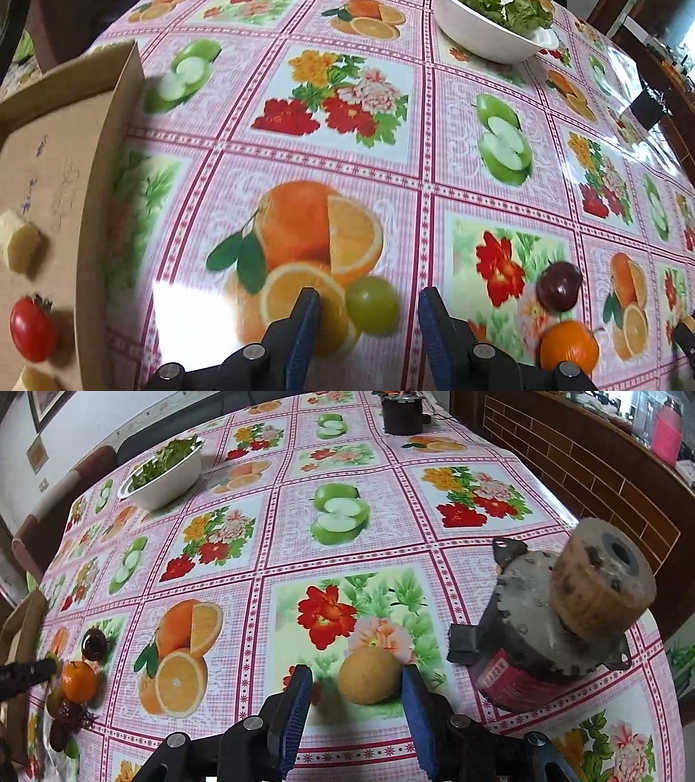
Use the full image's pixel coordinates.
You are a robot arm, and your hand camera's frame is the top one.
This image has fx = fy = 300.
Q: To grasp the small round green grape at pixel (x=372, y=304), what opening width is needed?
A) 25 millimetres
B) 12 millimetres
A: A
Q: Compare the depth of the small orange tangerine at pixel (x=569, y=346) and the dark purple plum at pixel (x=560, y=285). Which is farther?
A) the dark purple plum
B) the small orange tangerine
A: A
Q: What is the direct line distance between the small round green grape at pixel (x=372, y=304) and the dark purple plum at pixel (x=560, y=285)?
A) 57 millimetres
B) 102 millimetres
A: B
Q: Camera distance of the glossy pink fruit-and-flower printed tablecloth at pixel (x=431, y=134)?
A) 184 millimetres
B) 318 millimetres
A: A
